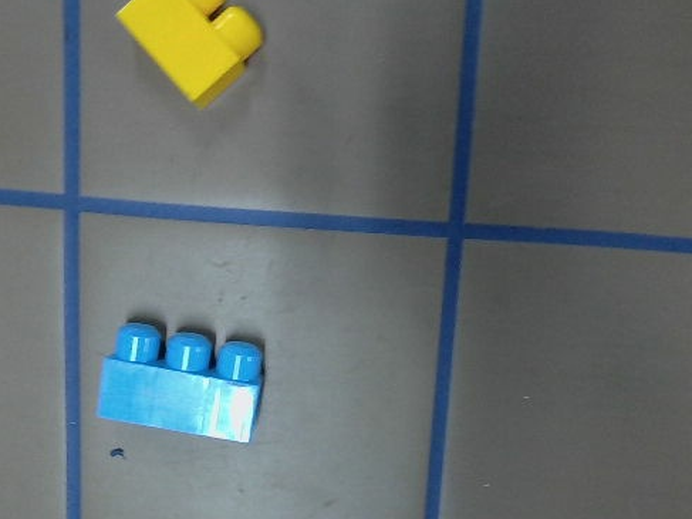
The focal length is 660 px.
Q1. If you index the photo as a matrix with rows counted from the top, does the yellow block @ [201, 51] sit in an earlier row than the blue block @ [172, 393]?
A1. yes

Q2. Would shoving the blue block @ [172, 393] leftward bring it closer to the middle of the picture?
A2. no

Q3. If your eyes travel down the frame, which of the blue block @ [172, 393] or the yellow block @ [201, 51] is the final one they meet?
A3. the blue block

